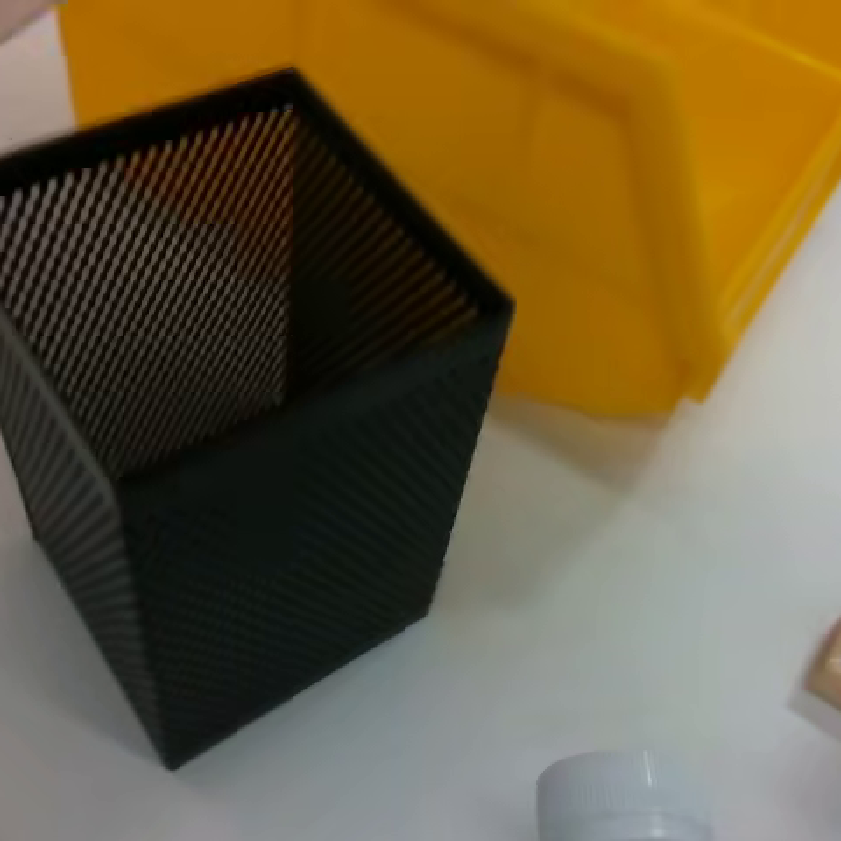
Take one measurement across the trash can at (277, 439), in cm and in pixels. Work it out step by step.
True span ~ 12.6 cm
Endpoints: (173, 105), (347, 660)
Span in the image = sqrt((347 - 173)**2 + (660 - 105)**2) = 582 px
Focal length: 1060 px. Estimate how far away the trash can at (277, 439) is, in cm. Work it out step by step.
Distance = focal length * true span / span in the image = 1060 * 12.6 / 582 = 22.9 cm
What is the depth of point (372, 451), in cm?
17.8
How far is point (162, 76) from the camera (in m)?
0.292
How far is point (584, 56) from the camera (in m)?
0.208
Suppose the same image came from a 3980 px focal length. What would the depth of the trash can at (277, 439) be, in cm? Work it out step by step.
Distance = focal length * true span / span in the image = 3980 * 12.6 / 582 = 86.2 cm
